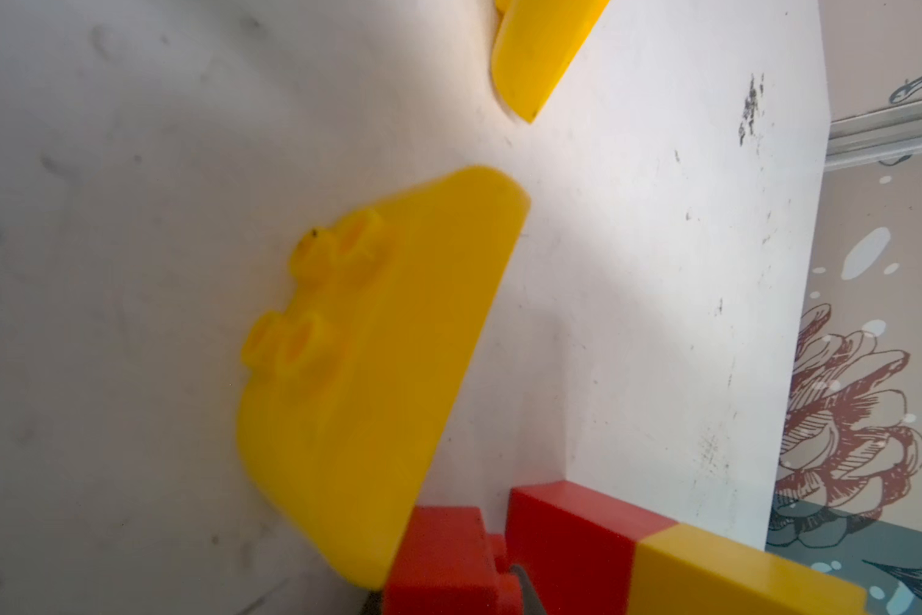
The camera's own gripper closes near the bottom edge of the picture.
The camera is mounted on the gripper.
Query: What distance is the red lego brick at <574, 531> from the robot's fingertips?
A) 1.6 centimetres B) 3.6 centimetres C) 2.4 centimetres
Result: B
